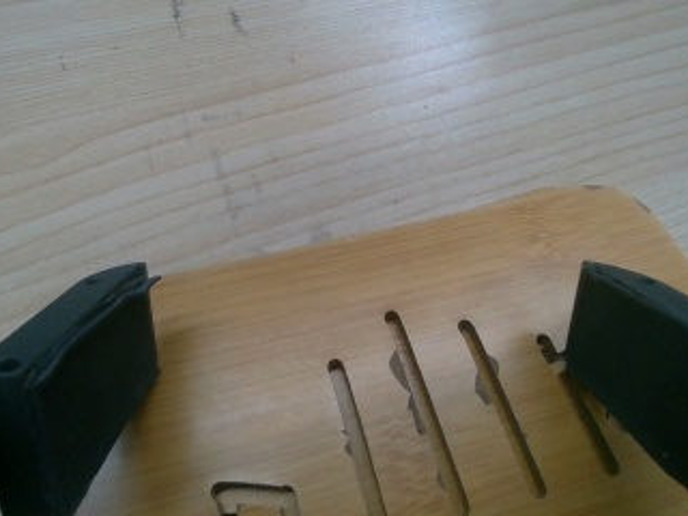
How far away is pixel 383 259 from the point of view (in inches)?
4.54

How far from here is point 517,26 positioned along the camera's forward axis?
177 mm

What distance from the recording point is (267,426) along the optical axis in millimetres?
93

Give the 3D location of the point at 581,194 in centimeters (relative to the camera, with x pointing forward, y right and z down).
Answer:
(12.8, 6.3, -1.7)

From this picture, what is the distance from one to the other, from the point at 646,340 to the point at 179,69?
0.502 ft

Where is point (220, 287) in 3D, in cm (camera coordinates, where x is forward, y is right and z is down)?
(10.9, -2.9, 0.7)

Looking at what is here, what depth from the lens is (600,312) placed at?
0.08 meters

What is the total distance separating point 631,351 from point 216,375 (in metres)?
0.08

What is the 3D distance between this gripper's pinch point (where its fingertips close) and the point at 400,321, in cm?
1.5

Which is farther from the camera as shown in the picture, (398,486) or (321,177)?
(321,177)

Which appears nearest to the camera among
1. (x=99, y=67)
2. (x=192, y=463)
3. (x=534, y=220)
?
(x=192, y=463)

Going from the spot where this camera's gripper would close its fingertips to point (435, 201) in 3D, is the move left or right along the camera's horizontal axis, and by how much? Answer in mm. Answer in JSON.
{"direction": "right", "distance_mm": 24}

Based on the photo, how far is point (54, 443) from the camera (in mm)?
58

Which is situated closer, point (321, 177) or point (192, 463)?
point (192, 463)

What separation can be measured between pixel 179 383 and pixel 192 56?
11.8cm

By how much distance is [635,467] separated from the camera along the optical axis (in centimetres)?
9.4

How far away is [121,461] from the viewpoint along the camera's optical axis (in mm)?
88

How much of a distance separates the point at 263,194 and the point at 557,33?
127mm

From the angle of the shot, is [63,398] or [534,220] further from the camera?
[534,220]

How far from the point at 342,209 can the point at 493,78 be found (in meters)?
0.08

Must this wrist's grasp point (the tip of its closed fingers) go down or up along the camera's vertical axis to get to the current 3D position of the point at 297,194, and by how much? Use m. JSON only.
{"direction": "up", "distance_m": 0.026}

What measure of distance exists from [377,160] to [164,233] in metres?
0.07

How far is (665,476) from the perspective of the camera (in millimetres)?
94

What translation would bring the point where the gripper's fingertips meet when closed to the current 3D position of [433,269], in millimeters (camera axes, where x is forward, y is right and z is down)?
(0, 20, -5)

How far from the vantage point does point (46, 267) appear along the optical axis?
0.385ft

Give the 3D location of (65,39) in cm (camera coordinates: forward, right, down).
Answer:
(16.2, -10.2, -8.0)

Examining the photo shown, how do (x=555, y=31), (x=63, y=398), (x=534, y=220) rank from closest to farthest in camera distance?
(x=63, y=398)
(x=534, y=220)
(x=555, y=31)
